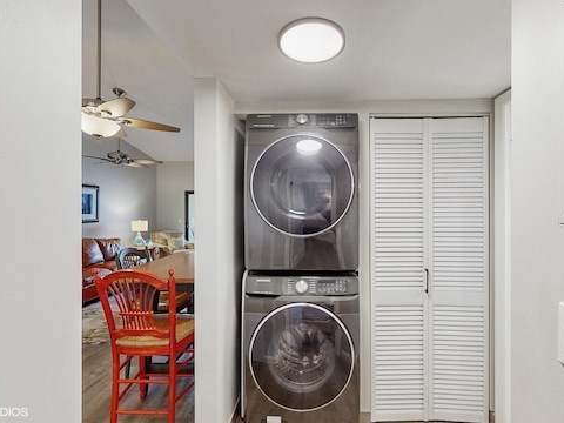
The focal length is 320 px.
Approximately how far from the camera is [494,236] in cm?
201

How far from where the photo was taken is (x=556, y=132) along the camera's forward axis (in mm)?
641

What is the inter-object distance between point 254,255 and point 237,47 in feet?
3.87

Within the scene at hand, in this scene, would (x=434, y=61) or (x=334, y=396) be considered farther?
(x=334, y=396)

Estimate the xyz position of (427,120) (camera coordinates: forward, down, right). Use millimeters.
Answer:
(2099, -612, 979)

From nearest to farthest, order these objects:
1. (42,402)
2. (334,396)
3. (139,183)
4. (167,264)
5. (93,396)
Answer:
(42,402)
(334,396)
(93,396)
(167,264)
(139,183)

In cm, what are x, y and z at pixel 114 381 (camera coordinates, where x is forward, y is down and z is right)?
(217, 109, -107)

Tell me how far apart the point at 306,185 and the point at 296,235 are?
1.06ft

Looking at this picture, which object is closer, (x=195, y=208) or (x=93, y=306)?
(x=195, y=208)

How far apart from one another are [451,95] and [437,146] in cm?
33

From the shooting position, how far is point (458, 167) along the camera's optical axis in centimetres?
206

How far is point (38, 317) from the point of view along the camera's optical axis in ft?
1.81

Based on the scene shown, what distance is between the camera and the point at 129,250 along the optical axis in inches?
171

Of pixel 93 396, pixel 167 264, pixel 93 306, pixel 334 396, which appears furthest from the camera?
pixel 93 306

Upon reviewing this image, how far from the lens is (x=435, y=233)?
81.9 inches

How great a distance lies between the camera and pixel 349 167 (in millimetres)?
1992

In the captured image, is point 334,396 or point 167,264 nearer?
point 334,396

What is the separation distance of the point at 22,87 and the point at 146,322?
1.99 meters

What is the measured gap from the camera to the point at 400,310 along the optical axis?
209cm

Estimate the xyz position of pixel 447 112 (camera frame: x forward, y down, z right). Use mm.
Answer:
(2068, -660, 1101)

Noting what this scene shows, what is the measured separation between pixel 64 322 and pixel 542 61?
112 cm

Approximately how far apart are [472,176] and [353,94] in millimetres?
959

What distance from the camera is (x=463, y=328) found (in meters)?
2.04
